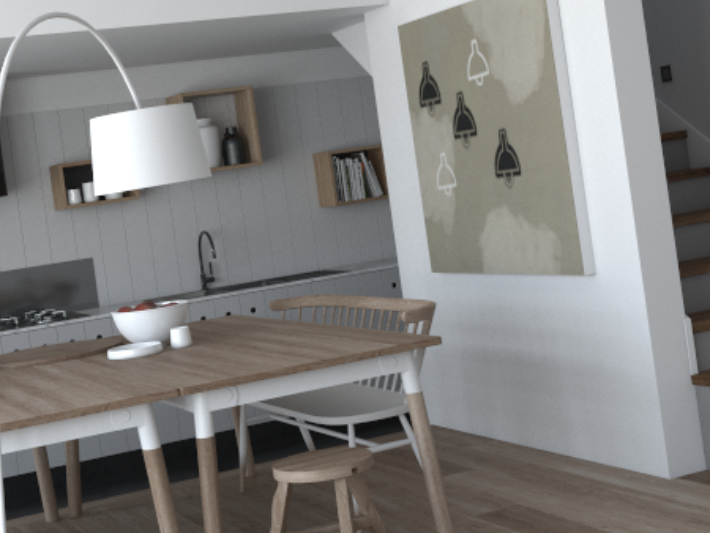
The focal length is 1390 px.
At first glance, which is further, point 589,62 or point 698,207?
point 698,207

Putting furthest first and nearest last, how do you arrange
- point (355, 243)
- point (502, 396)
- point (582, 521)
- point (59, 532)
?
point (355, 243) → point (502, 396) → point (59, 532) → point (582, 521)

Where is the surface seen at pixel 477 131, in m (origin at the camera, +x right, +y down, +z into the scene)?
(0.55, -0.61, 6.25)

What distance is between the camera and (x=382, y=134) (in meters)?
7.23

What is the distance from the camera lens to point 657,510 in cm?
507

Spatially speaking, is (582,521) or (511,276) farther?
(511,276)

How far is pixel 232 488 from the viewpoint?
6.37 m

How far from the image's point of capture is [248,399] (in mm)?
4533

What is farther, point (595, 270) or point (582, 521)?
point (595, 270)

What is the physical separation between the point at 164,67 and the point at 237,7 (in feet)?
6.30

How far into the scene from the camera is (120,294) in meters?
8.31

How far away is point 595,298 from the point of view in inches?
226

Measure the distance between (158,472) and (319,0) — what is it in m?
3.11

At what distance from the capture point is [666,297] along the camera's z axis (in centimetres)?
548

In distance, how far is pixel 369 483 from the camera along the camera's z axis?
6.09 meters

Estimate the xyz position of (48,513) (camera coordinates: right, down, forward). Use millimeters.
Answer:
(-1343, 1079, 6159)

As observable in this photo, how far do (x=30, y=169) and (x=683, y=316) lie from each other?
4.15 metres

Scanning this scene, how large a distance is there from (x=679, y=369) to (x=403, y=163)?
2.09 m

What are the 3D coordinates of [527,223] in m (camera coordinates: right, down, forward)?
(0.74, -0.19, 5.99)

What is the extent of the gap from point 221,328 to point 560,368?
4.81 feet

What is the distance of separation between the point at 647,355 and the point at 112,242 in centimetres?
384

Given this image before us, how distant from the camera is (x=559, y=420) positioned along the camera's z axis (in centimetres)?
613

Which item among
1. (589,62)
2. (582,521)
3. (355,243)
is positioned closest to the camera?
(582,521)
